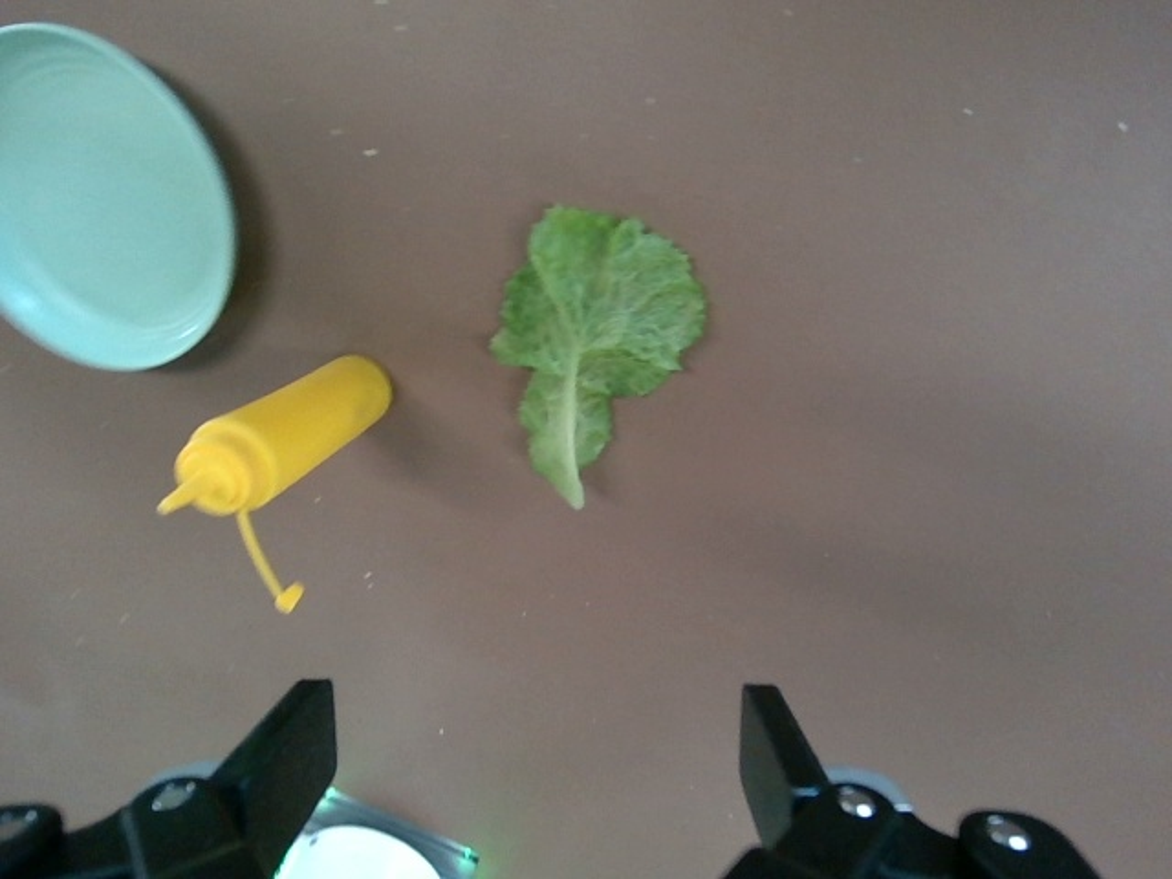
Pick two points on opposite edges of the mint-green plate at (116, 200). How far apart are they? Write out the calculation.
Physical span ≈ 19.4 cm
Edge pixels: (118, 48), (118, 368)
Apparent span = 368 − 48 = 320 px
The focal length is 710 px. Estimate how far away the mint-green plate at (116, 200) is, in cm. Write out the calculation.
Distance from the camera = focal length × physical span ÷ apparent span = 710 × 19.4 ÷ 320 = 43.0 cm
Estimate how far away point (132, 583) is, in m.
0.573
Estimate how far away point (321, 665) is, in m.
0.571
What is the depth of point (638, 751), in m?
0.543
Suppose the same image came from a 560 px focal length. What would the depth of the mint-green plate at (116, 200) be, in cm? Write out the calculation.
Distance from the camera = focal length × physical span ÷ apparent span = 560 × 19.4 ÷ 320 = 34.0 cm
